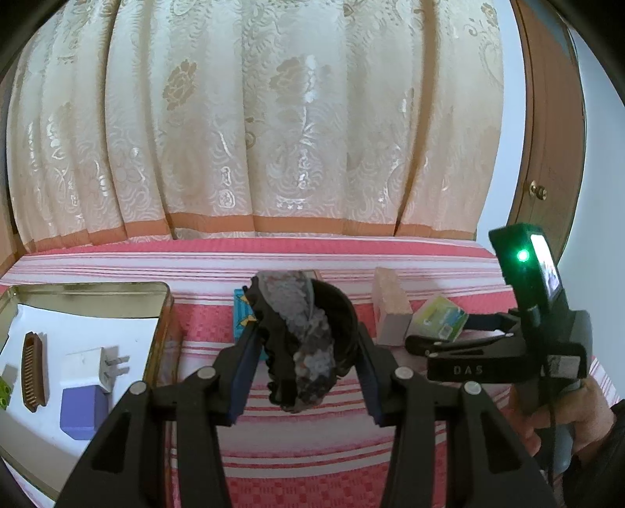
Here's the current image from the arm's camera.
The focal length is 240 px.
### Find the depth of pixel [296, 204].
~0.392m.

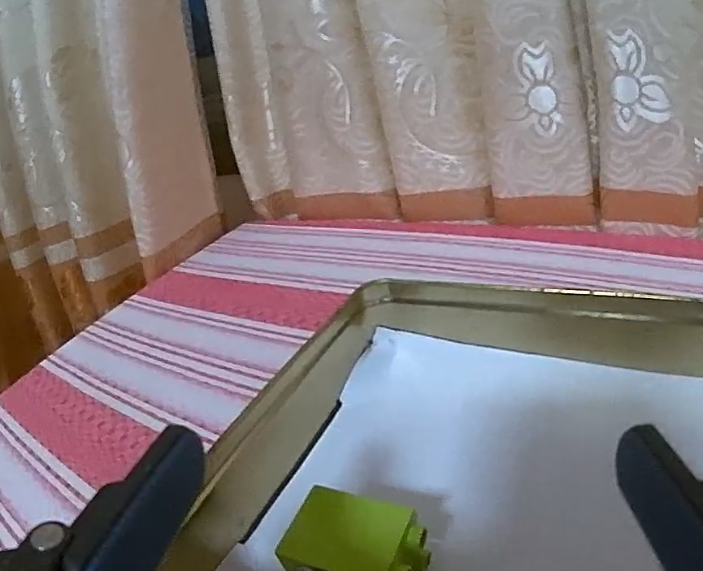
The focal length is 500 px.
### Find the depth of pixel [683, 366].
~0.205m.

